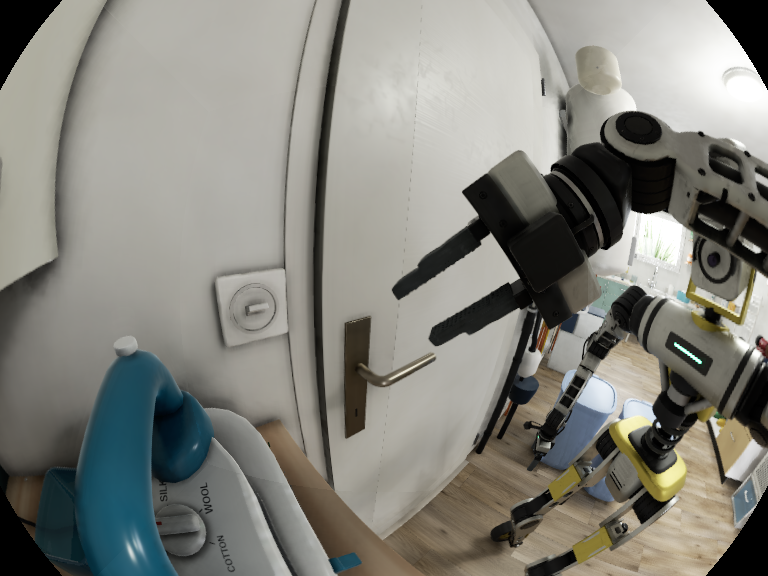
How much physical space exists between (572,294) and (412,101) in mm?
338

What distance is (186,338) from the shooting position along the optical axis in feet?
0.725

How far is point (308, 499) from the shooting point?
21.3 centimetres

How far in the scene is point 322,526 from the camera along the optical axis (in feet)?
0.601

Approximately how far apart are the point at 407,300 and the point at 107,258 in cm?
41.3

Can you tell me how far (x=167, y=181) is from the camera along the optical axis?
170 millimetres

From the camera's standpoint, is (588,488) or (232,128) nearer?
(232,128)

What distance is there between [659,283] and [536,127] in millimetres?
4346

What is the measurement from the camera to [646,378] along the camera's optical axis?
1.803 meters

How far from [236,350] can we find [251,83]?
0.986 ft

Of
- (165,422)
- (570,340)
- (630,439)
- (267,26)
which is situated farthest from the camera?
(570,340)

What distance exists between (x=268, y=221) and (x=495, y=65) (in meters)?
0.646

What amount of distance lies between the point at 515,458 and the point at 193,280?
179.5cm

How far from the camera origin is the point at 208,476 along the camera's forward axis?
0.109 m

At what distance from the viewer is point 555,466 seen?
1093 millimetres

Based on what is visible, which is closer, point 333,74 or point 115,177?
point 115,177

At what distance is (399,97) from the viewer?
296 mm

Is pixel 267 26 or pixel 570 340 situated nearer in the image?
pixel 267 26

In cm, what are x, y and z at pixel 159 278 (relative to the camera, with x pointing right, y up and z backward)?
(-22.0, 0.9, -18.8)

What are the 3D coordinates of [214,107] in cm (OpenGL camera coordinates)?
(-16.7, 17.8, -17.4)

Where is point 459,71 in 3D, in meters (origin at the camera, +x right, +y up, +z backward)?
(0.143, 0.409, -0.358)

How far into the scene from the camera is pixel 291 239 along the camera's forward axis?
0.914 feet

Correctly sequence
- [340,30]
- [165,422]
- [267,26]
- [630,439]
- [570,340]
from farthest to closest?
[570,340], [630,439], [340,30], [267,26], [165,422]
